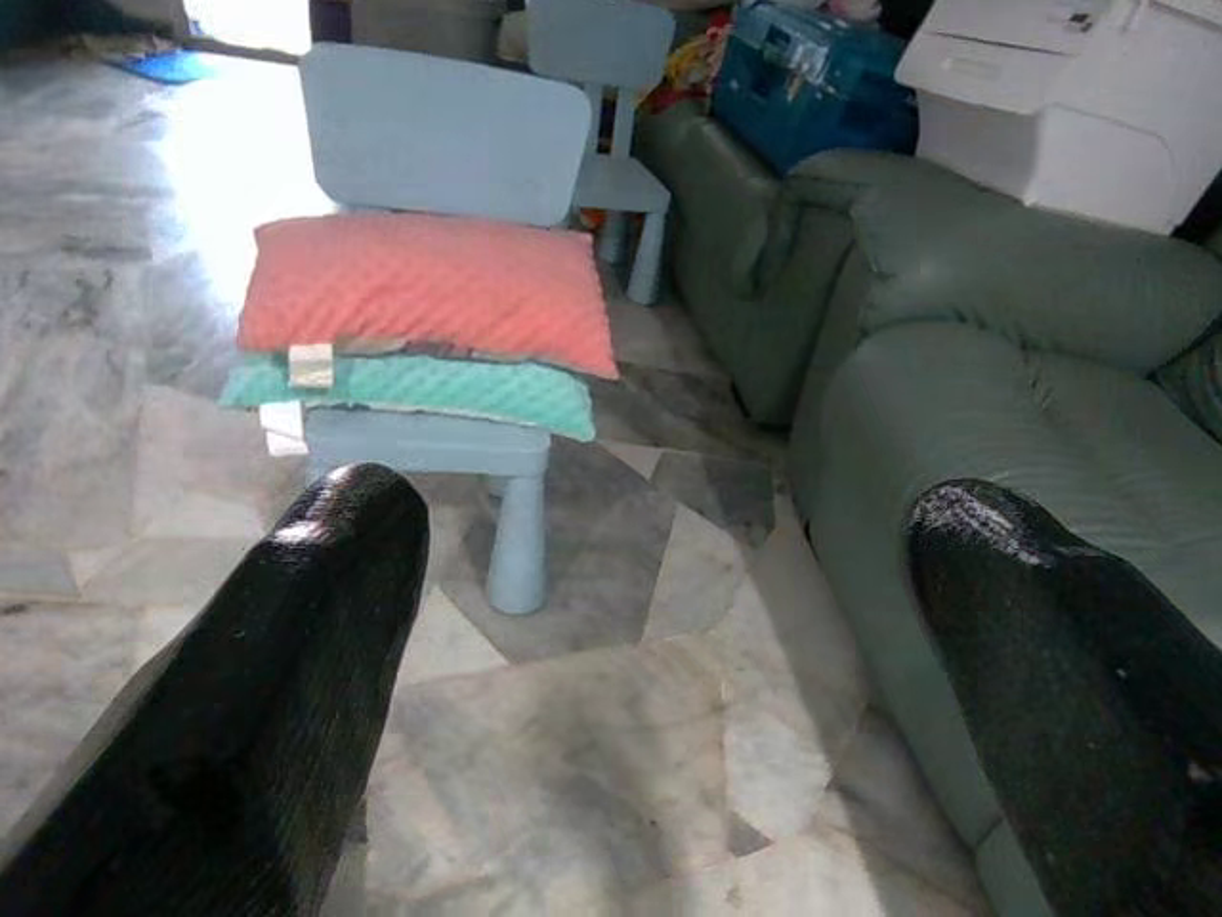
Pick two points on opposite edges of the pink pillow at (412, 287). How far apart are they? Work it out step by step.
Physical size ≈ 41.2 cm
Edge pixels: (253, 275), (605, 302)
Size in the image = √((605 − 253)² + (302 − 275)²) = 353 px
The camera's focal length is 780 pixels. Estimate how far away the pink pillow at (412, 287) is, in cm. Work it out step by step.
Depth = focal length × physical size / size in the image = 780 × 41.2 / 353 = 91.0 cm
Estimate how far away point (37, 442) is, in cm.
121.4
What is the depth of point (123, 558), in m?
1.07
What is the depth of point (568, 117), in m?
1.02
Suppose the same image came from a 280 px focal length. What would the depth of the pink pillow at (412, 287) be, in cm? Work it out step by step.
Depth = focal length × physical size / size in the image = 280 × 41.2 / 353 = 32.7 cm
